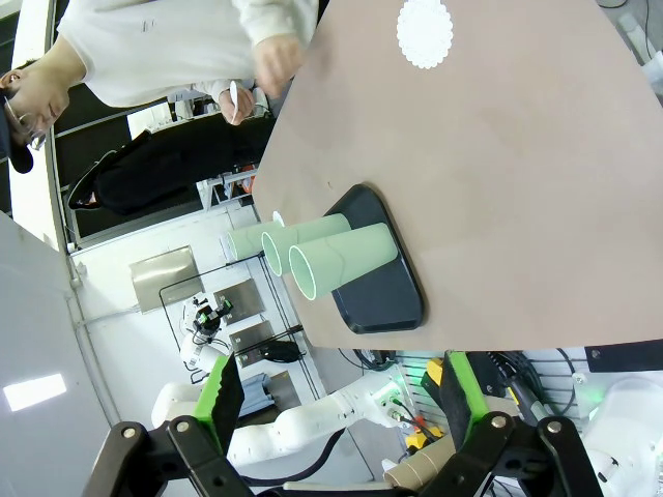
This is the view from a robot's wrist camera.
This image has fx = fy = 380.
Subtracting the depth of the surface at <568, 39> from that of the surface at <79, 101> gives 3.6 metres.
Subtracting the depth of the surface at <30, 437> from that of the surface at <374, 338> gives -0.9 metres.
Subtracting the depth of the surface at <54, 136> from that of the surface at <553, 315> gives -3.3 metres.
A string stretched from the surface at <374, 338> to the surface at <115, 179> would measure 2.1 metres.
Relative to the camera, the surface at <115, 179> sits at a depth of 2.1 metres.
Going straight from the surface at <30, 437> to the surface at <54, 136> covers 3.7 metres.
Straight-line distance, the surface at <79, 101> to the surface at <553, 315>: 5.4 metres.
